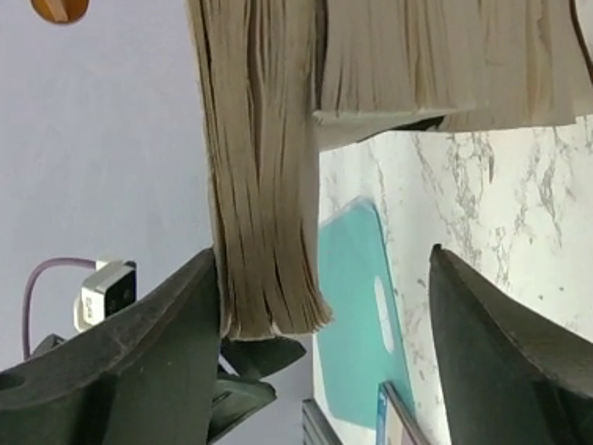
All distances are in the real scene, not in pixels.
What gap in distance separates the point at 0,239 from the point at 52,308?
117mm

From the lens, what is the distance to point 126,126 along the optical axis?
0.842 meters

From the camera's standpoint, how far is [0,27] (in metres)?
0.769

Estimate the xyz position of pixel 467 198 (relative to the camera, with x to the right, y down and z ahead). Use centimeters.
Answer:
(13.6, -1.9, 47.9)

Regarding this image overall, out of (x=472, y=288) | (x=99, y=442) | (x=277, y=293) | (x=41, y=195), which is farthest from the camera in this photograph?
(x=41, y=195)

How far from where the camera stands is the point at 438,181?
52.1 centimetres

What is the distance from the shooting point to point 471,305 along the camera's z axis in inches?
4.20

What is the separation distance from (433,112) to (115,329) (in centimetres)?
7.3

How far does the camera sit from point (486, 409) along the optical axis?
98 mm

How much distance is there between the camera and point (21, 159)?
0.815 metres

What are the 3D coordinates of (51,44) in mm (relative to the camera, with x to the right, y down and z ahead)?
(-314, -228, 790)

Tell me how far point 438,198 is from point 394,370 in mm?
221

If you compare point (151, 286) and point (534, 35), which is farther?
point (151, 286)

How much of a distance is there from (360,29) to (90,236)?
0.805m

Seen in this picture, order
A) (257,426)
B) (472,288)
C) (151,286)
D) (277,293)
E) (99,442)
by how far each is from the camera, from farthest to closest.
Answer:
(257,426)
(151,286)
(277,293)
(472,288)
(99,442)

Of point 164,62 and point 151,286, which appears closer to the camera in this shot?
point 164,62

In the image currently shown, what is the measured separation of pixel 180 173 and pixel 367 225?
31.9cm

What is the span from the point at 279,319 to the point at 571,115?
3.28 inches

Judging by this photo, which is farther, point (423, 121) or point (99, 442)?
point (423, 121)

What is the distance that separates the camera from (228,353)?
0.551 meters

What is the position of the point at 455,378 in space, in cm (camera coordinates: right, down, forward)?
(3.2, 3.1, 12.2)

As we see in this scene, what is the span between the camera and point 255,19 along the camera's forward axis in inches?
4.70

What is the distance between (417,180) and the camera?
1.826 feet
